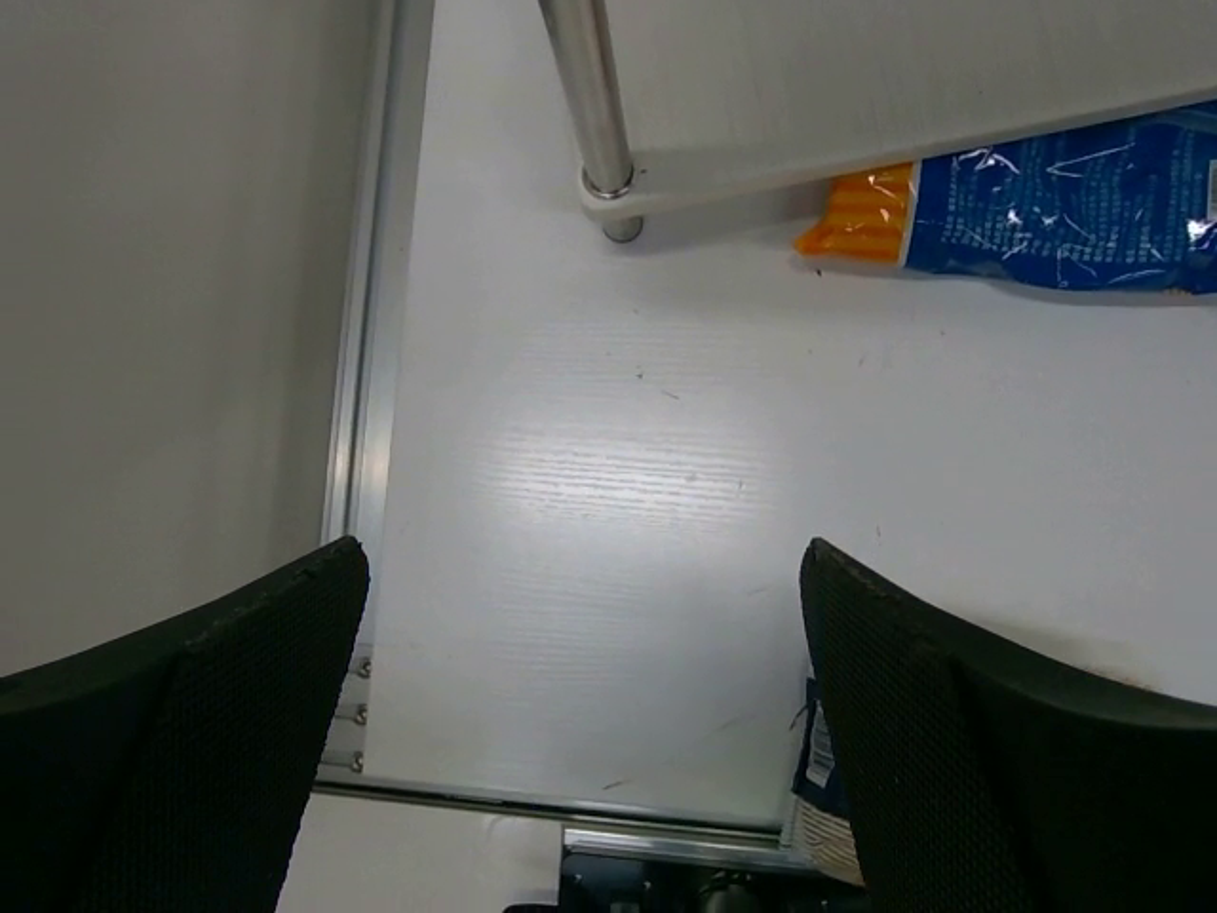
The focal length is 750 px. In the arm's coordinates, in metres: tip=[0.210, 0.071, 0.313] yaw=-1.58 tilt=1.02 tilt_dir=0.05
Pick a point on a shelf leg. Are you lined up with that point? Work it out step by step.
Shelf leg: at (590, 77)
Where the gripper would land, going straight down: (655, 561)
Gap right in the image ≈ -0.016 m
Gap up in the image ≈ 0.194 m
Image right, in the arm's axes = (cos(yaw), sin(yaw)) = (cos(-1.58), sin(-1.58)) = (-0.009, -1.000)
Image up, in the arm's axes = (-sin(yaw), cos(yaw)) = (1.000, -0.009)
Move = gap right × image right + gap up × image up = -0.016 × (-0.009, -1.000) + 0.194 × (1.000, -0.009) = (0.194, 0.014) m
Target = tip + move = (0.210, 0.071) + (0.194, 0.014) = (0.404, 0.085) m
Length of the move = √(0.194² + 0.014²) = 0.195 m
Lined up (within 0.02 m)? 0.195 ≥ 0.02, so no
